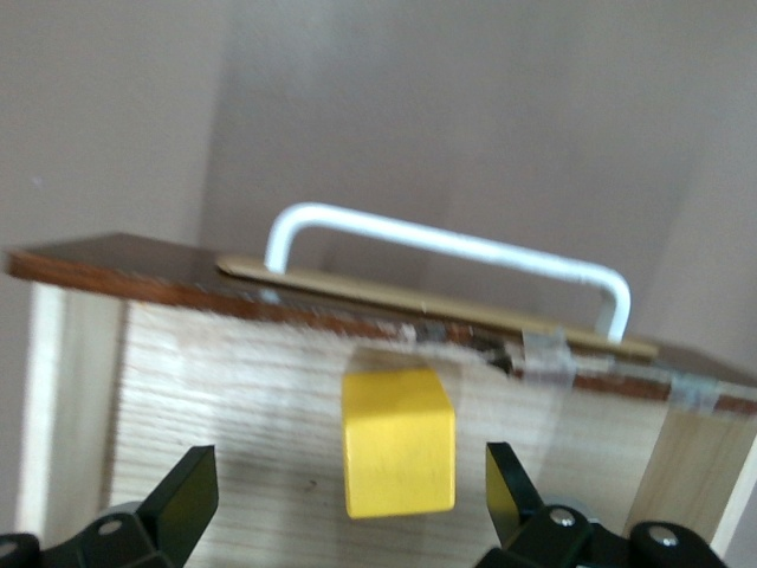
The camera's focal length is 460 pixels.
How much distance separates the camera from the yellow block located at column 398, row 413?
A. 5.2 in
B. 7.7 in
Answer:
B
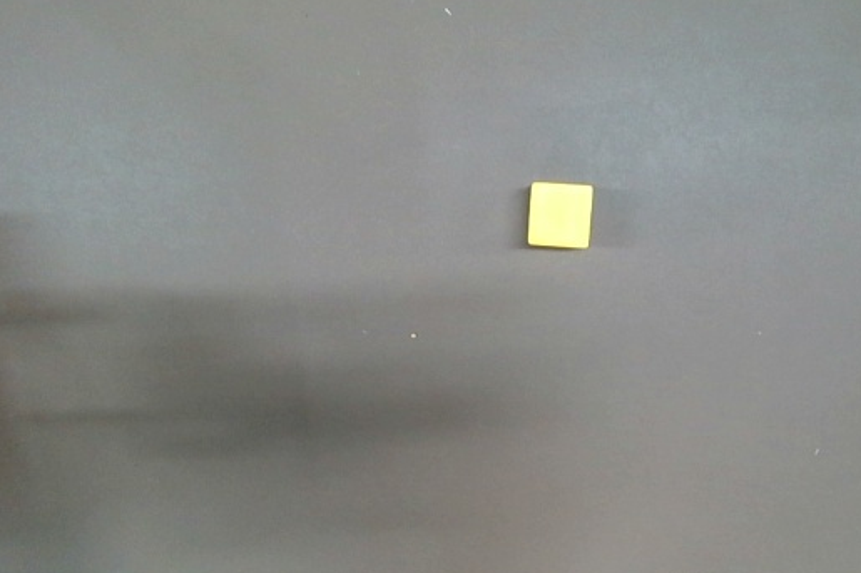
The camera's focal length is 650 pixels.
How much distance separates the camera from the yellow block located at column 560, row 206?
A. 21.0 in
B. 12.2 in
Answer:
A
